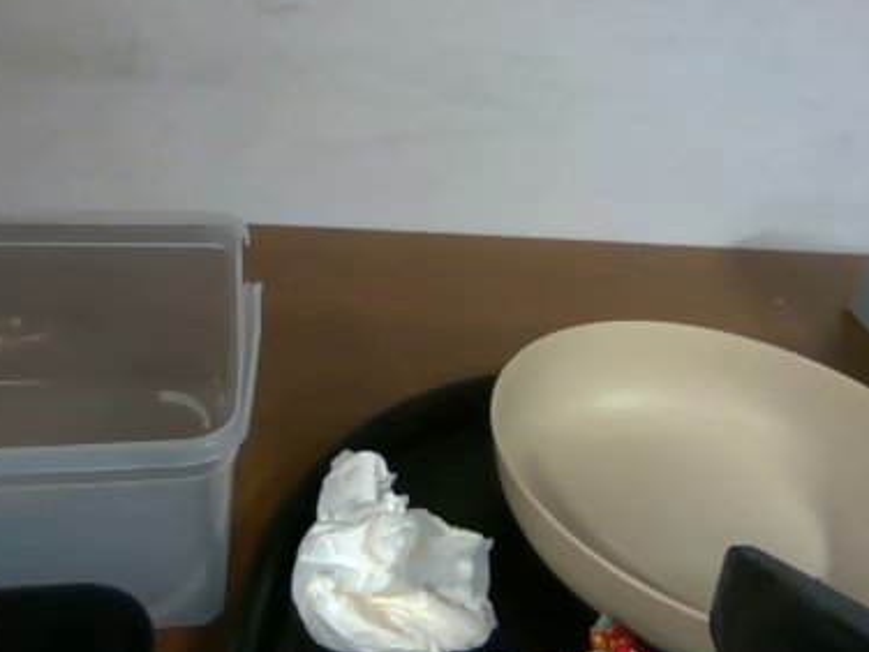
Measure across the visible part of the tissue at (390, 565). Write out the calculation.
True size ≈ 7.7 cm
Edge pixels: (306, 534), (488, 601)
Size in the image = √((488 - 306)² + (601 - 534)²) = 194 px
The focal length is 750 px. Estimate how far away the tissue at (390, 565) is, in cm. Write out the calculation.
Distance from the camera = focal length × true size / size in the image = 750 × 7.7 / 194 = 29.8 cm
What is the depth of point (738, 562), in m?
0.09
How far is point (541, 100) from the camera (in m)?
0.58
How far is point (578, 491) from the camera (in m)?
0.36
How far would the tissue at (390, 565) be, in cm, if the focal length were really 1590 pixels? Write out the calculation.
Distance from the camera = focal length × true size / size in the image = 1590 × 7.7 / 194 = 63.1 cm
